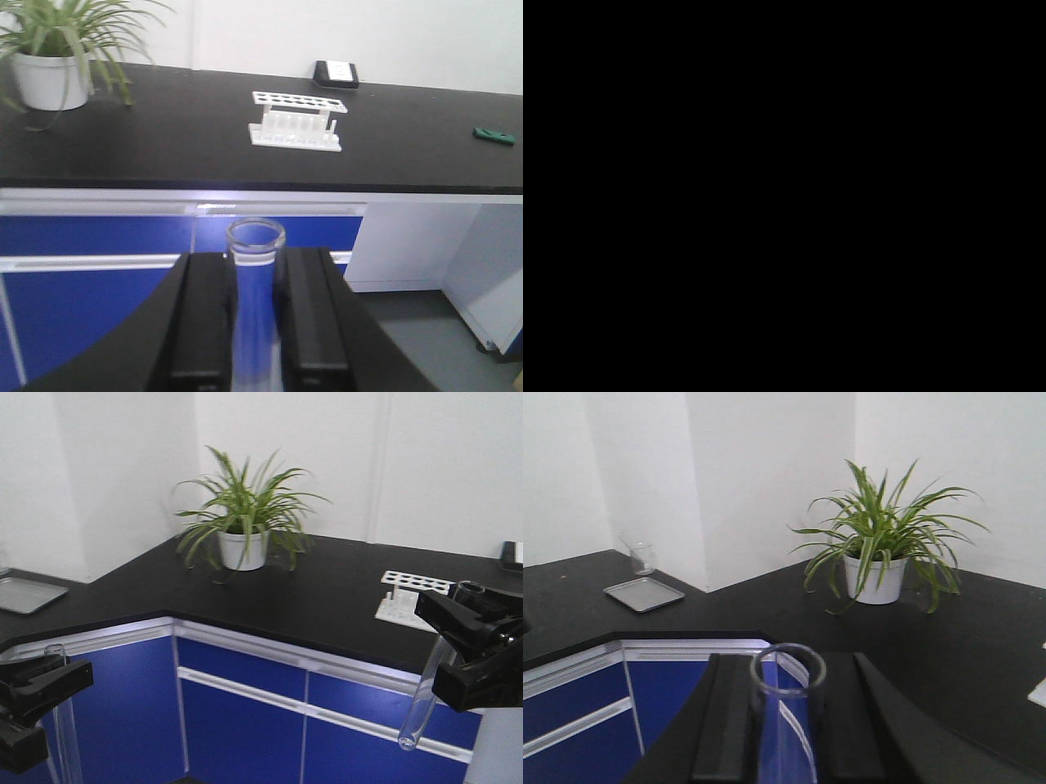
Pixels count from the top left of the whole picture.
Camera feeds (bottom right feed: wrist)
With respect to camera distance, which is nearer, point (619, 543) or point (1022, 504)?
point (1022, 504)

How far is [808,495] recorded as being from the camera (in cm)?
140.1

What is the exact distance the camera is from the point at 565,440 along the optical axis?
148.4cm

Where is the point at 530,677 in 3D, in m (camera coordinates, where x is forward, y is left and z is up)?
(0.918, 0.575, -0.232)

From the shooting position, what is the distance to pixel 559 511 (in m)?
1.528

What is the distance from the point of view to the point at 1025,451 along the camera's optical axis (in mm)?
1122

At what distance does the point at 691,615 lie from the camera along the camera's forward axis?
1.067m

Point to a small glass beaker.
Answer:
[642,558]

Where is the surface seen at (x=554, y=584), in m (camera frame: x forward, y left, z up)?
(1.319, 0.749, -0.027)

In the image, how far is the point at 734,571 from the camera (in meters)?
1.252

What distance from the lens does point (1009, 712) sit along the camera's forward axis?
678 millimetres

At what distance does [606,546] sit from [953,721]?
1.478 metres

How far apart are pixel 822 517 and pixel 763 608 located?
0.527 metres

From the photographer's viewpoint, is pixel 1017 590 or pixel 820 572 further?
pixel 820 572

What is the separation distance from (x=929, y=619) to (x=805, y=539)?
568 mm

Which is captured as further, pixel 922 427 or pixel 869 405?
pixel 869 405

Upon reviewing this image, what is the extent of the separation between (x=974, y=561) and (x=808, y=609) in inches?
24.03

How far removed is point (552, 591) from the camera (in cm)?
125.8
